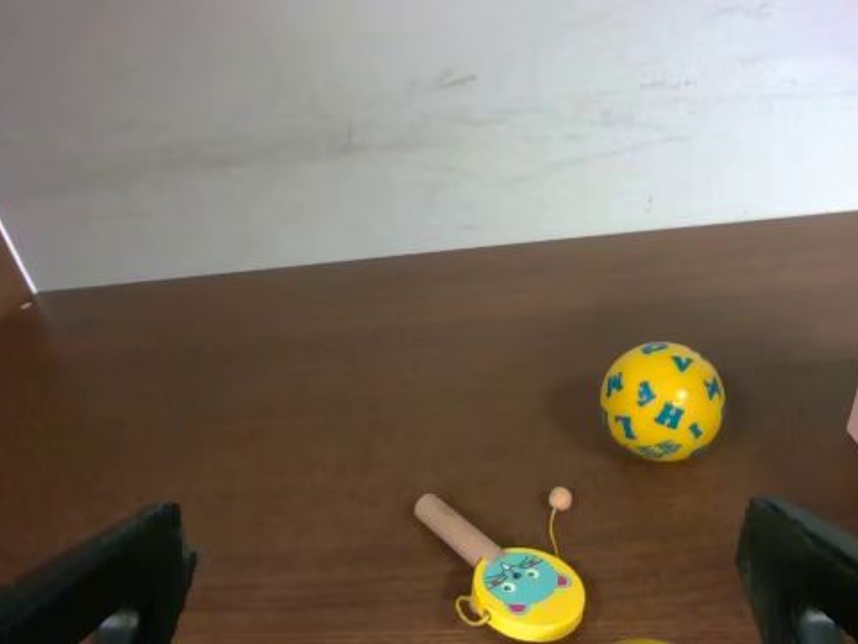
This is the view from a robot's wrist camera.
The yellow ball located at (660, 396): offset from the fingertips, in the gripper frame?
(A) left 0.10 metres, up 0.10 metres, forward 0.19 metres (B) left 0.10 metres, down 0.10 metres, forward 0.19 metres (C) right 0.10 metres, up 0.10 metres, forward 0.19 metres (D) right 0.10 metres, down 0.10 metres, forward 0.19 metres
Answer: D
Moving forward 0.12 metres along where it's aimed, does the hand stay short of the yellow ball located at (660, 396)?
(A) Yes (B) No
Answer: A
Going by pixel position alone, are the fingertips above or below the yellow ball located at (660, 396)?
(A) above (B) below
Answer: B
